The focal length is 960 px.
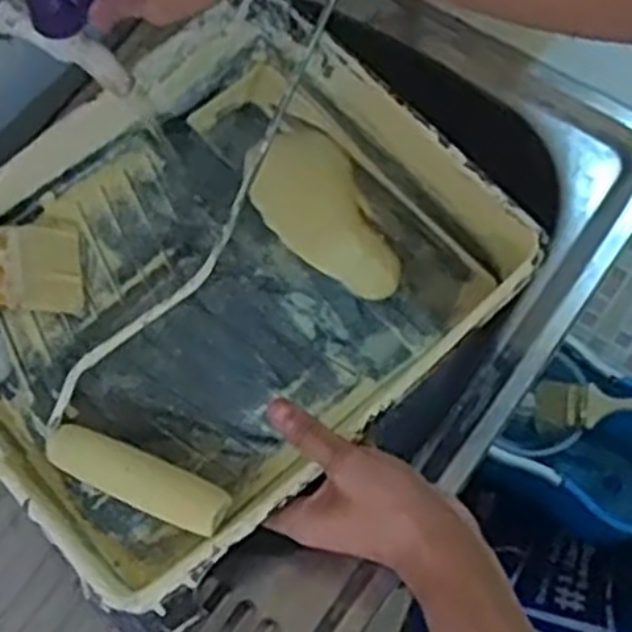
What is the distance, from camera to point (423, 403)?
64.9 cm

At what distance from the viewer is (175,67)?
66.6cm

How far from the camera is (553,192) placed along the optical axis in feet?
2.428

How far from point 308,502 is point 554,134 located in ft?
1.174

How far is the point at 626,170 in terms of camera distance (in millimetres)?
717

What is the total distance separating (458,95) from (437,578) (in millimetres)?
401

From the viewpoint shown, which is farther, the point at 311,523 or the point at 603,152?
the point at 603,152

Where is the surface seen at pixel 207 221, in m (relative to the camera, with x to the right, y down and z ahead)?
(-0.073, -0.063, 0.648)

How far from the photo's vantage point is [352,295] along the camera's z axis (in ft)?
2.124

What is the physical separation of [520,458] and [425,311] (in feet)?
2.332

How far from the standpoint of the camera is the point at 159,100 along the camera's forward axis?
2.203ft

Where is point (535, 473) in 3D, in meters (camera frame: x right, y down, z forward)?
(0.293, 0.212, 1.297)

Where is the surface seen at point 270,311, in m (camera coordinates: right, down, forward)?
(-0.030, -0.003, 0.625)

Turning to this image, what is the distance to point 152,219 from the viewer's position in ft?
2.128

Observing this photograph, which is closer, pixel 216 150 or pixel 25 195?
pixel 25 195

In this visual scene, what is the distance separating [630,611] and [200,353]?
1042 mm

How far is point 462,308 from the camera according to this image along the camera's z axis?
649 millimetres

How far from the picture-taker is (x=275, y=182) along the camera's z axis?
2.234 ft

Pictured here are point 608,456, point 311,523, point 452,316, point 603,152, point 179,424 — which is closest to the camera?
point 311,523

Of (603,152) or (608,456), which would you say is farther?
(608,456)

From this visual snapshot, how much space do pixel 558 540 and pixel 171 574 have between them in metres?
1.024

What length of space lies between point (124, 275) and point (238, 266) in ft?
0.250

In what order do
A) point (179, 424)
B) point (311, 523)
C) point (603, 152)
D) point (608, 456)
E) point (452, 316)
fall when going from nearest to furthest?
point (311, 523)
point (179, 424)
point (452, 316)
point (603, 152)
point (608, 456)
